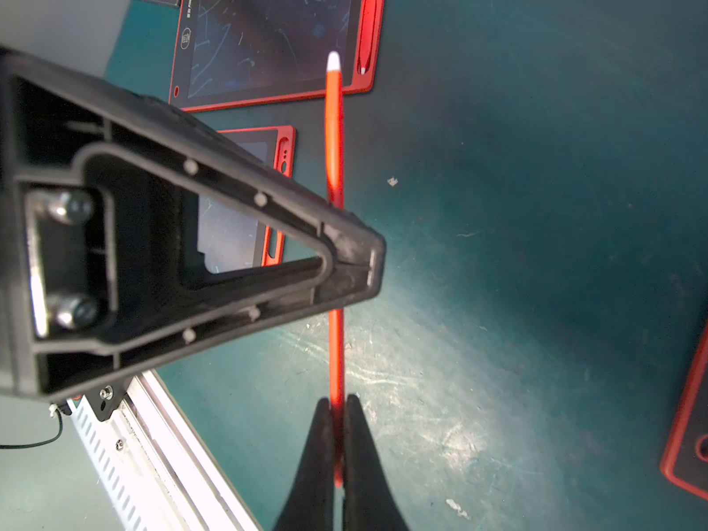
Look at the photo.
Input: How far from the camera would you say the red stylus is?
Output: The camera sees the red stylus at a depth of 8.8 cm.
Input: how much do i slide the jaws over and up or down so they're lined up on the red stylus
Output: Aiming the tool tip at the red stylus without moving forward requires 0.1 cm to the left and 9.3 cm up.
